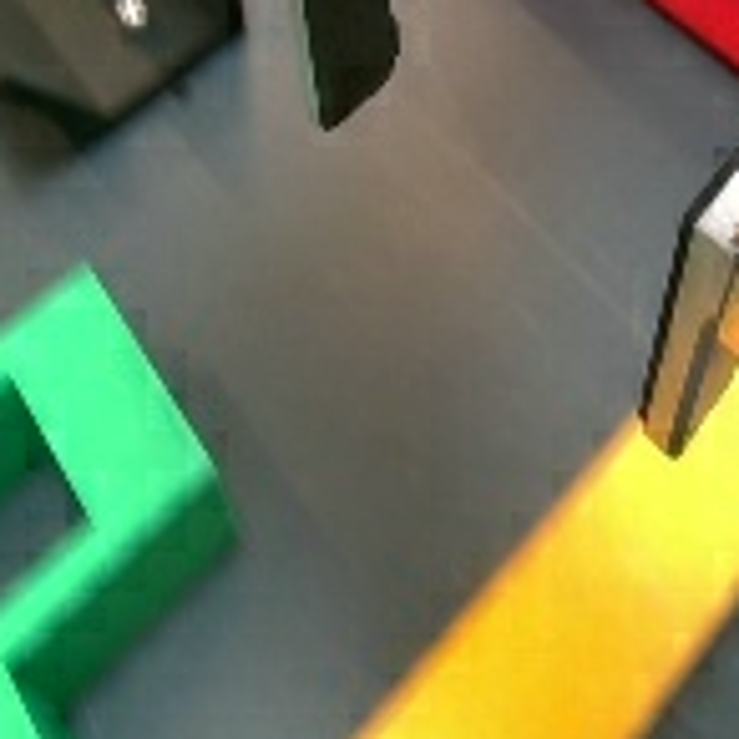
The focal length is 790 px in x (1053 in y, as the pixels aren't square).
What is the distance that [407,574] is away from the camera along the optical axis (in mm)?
212

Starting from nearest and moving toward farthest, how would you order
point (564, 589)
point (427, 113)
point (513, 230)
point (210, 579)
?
point (564, 589)
point (210, 579)
point (513, 230)
point (427, 113)

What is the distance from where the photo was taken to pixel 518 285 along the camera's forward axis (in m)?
0.25

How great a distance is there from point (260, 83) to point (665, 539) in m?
0.19

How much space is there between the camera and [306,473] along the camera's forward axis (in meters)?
0.23

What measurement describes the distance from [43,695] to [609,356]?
167 millimetres

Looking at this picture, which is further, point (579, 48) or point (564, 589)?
point (579, 48)

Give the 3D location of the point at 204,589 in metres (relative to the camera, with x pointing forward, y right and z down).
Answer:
(0.214, -0.043, 0.044)

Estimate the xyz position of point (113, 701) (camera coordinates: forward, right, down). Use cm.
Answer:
(20.4, -6.4, 6.3)

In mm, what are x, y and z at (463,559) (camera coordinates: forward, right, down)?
(212, 26, 39)

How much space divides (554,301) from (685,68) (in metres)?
0.10

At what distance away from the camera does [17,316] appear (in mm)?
254

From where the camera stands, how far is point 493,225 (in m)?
0.26

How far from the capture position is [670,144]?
0.27m

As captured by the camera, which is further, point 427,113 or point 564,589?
point 427,113

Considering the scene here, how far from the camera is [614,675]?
161 mm

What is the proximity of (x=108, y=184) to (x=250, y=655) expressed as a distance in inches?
5.26

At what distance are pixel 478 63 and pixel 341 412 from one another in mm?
118

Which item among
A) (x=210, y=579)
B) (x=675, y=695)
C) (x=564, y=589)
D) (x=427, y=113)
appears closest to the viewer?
(x=564, y=589)

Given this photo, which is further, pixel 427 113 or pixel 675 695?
pixel 427 113

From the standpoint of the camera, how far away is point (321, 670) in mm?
203

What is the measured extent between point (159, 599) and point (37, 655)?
0.03 metres

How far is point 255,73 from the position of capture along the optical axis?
29.1 cm
